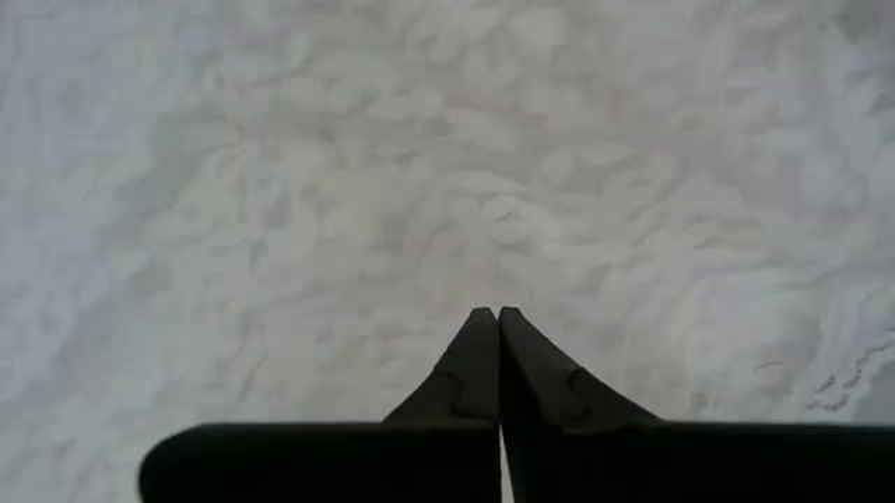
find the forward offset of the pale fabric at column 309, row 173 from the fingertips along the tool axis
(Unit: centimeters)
The gripper's remaining advance to be level with the pale fabric at column 309, row 173 is 10.2 cm.

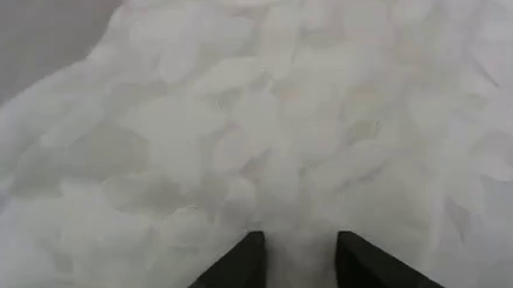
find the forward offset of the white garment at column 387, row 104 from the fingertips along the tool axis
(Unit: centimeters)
The gripper's remaining advance to be level with the white garment at column 387, row 104 is 3.1 cm.

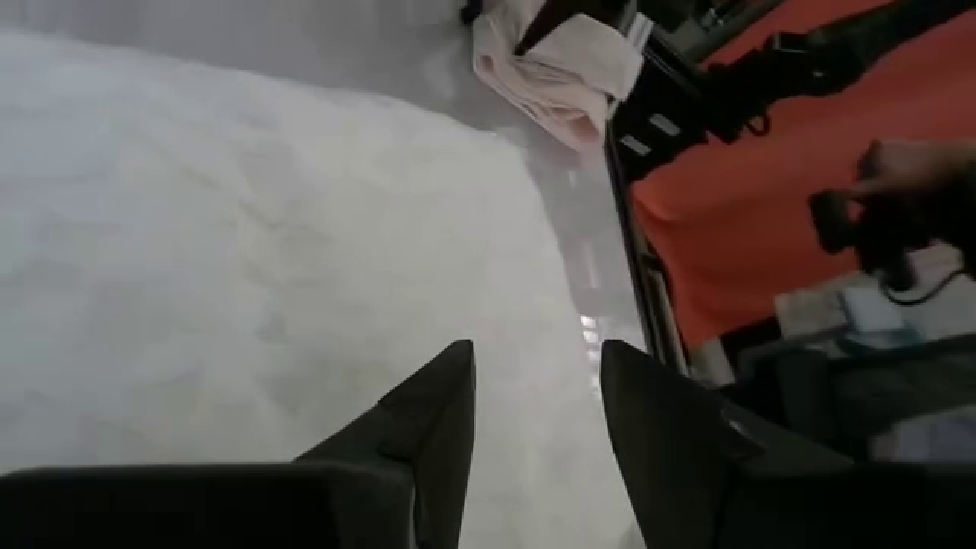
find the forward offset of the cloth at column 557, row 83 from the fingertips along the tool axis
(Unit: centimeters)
The gripper's remaining advance to be level with the cloth at column 557, row 83 is 25.9 cm.

